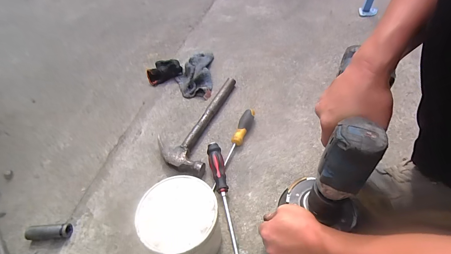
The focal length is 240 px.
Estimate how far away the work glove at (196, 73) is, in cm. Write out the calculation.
Opposite edges: (205, 52), (205, 100)
True size ≈ 15.0 cm
Size in the image = 100 - 52 = 48 px
Distance = focal length * true size / size in the image = 240 * 15.0 / 48 = 75.0 cm
